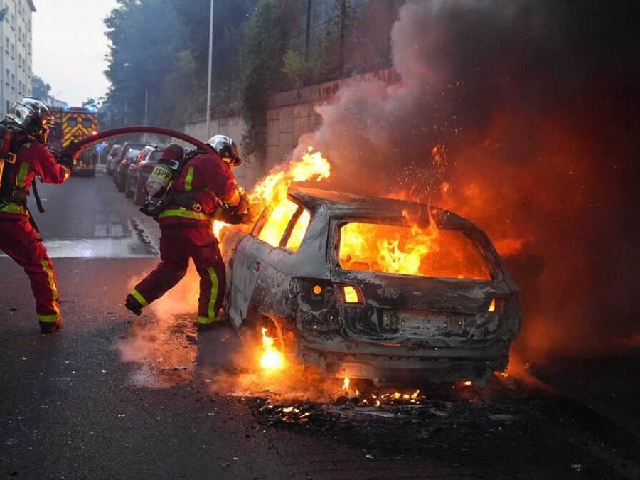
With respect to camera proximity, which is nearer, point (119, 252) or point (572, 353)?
point (572, 353)

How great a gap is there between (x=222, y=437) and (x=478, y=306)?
177 cm

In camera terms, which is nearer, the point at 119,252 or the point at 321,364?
the point at 321,364

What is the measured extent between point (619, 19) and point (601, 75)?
19.4 inches

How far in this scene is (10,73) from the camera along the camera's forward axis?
5978 centimetres

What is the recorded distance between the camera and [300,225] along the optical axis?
485 centimetres

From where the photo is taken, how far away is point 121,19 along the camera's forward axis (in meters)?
53.6

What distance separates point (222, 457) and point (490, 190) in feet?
16.0

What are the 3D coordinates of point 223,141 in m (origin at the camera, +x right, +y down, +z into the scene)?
(-0.90, -0.93, 6.31)

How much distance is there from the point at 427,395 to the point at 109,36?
56.8 metres

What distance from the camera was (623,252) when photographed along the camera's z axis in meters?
6.46

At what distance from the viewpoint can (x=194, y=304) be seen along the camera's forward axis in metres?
6.99

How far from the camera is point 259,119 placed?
20.2 meters

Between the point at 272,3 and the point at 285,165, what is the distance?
49.7 feet

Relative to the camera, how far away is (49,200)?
1846 centimetres

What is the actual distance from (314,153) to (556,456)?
556cm

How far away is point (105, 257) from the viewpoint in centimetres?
981

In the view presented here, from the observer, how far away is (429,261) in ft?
16.2

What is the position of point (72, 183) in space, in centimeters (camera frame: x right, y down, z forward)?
(-993, -228, 2682)

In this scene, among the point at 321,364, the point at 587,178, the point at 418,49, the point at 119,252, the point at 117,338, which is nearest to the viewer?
the point at 321,364

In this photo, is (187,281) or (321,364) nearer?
(321,364)

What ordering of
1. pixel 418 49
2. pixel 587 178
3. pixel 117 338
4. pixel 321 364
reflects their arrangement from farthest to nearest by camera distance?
pixel 418 49 → pixel 587 178 → pixel 117 338 → pixel 321 364

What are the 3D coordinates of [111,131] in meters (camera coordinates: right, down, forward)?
(-1.78, -0.93, 5.74)
